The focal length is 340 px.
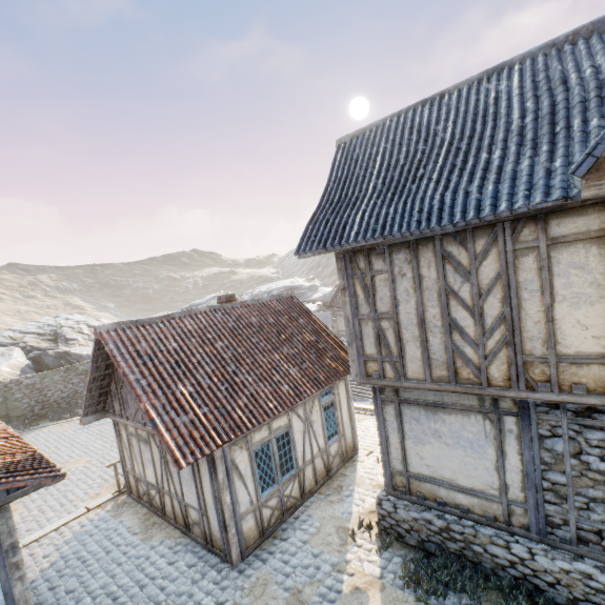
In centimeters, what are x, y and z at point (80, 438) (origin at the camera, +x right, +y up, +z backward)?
(-1174, -720, -1755)

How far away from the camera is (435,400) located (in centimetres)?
706

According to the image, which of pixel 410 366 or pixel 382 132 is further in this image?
pixel 382 132

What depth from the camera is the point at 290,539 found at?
330 inches

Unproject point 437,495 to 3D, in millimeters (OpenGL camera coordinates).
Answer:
(2971, -4253, -7306)

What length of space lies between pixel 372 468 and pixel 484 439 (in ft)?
17.7

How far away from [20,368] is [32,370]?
34.4 inches

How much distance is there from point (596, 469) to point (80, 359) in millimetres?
30699

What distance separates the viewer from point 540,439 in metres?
5.95

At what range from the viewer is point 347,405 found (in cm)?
1188

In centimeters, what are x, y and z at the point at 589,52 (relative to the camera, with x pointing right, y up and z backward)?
(476, 414, -573)

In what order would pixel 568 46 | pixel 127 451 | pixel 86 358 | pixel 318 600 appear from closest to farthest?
pixel 568 46, pixel 318 600, pixel 127 451, pixel 86 358

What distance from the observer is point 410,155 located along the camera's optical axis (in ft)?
23.5

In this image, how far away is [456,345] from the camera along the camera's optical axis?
6073mm

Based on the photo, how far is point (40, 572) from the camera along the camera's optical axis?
8.45 meters

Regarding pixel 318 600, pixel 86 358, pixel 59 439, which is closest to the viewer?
pixel 318 600

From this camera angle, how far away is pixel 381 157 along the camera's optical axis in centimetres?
769

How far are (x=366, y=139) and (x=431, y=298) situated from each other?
181 inches

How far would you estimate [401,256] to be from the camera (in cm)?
650

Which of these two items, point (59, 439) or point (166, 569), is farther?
point (59, 439)

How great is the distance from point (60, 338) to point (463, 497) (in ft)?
114

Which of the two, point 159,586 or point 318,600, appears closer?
point 318,600

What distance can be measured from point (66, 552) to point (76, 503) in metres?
2.73
